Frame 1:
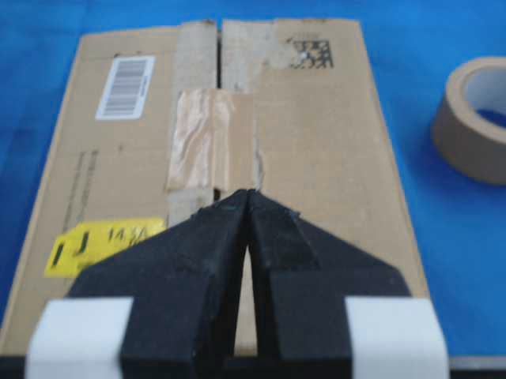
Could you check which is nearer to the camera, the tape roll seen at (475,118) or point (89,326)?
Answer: Point (89,326).
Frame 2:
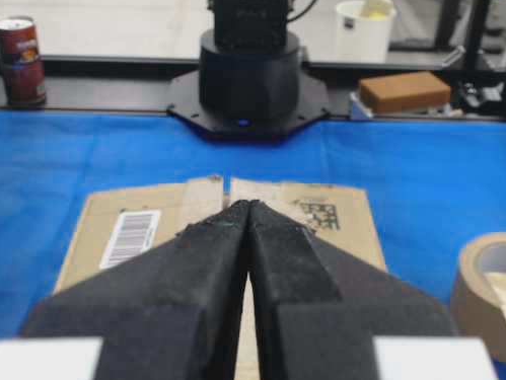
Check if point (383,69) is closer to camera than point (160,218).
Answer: No.
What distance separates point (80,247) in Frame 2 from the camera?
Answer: 39.3 cm.
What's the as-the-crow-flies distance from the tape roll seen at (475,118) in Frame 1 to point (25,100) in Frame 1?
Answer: 38.6 cm.
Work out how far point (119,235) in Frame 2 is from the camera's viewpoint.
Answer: 40.5 cm.
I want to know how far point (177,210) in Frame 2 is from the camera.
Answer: 42.9 cm.
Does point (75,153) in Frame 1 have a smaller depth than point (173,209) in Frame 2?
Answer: Yes.
